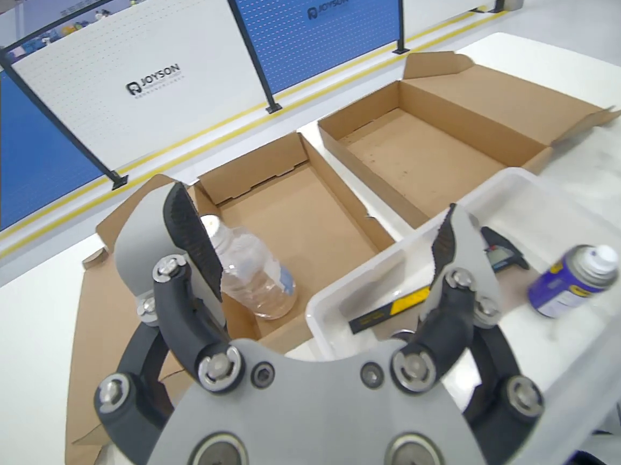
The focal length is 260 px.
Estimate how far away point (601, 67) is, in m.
0.547
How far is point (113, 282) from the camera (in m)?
0.412
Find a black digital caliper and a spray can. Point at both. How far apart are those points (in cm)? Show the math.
Black digital caliper: at (500, 258), depth ≈ 31.5 cm
Spray can: at (572, 278), depth ≈ 21.8 cm
Offset across the image ≈ 0.4 cm
Depth offset = 31.5 - 21.8 = 9.7 cm
Total distance = √(offset across the image² + depth offset²) = √(0.4² + 9.7²) = 9.7 cm
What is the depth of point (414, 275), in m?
0.338
